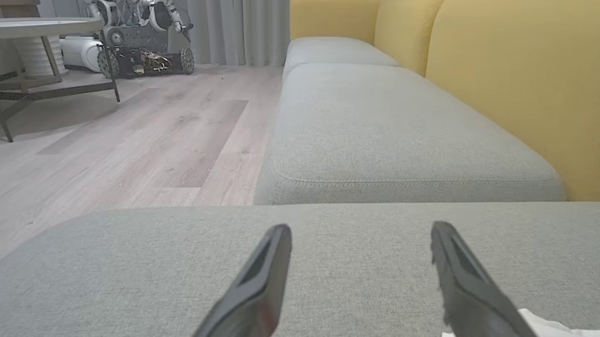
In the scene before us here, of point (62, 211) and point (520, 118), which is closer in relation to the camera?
point (520, 118)

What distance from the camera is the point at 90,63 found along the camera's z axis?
10.043 ft

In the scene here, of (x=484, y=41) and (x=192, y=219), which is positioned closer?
(x=192, y=219)

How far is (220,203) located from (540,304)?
1.028 meters

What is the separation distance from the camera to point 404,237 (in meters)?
0.345

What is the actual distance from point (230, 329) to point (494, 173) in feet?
1.989

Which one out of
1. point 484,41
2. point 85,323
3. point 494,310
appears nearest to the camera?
point 494,310

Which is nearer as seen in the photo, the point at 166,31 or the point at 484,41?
the point at 484,41

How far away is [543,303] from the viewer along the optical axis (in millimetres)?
240

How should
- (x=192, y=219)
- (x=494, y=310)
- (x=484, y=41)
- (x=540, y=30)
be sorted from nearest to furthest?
(x=494, y=310) < (x=192, y=219) < (x=540, y=30) < (x=484, y=41)

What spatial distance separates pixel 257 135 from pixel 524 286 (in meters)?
1.591

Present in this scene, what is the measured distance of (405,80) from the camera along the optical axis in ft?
3.842

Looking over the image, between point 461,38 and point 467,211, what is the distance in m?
0.968

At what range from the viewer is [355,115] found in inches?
30.86

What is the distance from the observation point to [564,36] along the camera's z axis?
0.658 m

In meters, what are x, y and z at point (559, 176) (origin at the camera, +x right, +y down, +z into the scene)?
(0.485, 0.012, 0.599)

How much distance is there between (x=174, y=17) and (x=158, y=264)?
3.214 m

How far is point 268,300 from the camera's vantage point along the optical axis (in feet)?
0.266

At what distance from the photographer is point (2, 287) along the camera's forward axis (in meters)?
0.326

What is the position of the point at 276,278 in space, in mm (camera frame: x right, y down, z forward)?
(-6, 27, 88)

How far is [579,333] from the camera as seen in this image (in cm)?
21.2

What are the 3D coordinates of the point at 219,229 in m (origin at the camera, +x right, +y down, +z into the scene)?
(-0.082, 0.064, 0.381)

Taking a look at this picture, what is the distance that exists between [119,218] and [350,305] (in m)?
0.293
